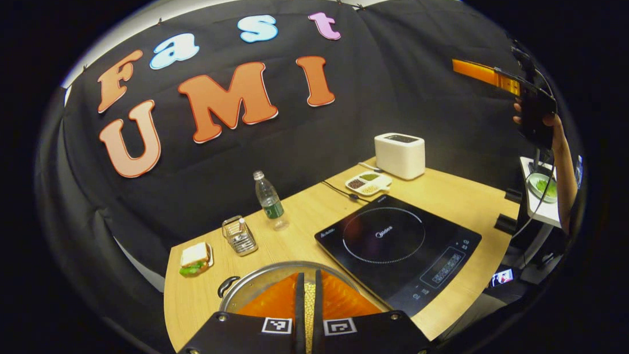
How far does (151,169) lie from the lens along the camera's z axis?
0.534m

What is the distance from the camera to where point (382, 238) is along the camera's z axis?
376 millimetres

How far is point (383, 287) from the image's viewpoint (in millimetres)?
258

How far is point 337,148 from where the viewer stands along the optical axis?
0.930m

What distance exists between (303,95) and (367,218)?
0.637 metres

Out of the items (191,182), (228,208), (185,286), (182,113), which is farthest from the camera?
(228,208)

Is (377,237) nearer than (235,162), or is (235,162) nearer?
(377,237)

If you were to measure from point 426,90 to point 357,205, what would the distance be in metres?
0.723

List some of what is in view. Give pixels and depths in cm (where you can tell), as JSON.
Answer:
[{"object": "water bottle", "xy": [270, 201]}, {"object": "small wire rack", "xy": [240, 236]}, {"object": "black induction cooktop", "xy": [399, 249], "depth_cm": 33.2}, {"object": "sandwich", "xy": [195, 259], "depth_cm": 42.4}, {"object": "bowl", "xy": [539, 185]}, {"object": "steel pot", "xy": [249, 286]}]

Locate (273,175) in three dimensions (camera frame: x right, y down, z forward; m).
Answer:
(-0.186, -0.007, 0.818)

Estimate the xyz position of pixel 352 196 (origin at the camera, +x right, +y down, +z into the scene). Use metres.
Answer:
(0.136, 0.078, 0.636)

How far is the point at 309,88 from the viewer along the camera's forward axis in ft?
2.441

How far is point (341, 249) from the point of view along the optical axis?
382 mm

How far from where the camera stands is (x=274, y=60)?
61.7 centimetres

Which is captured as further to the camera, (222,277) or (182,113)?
(182,113)

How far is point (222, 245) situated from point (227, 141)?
456 millimetres

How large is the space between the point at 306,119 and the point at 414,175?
1.758ft

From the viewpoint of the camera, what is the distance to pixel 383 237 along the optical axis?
378mm
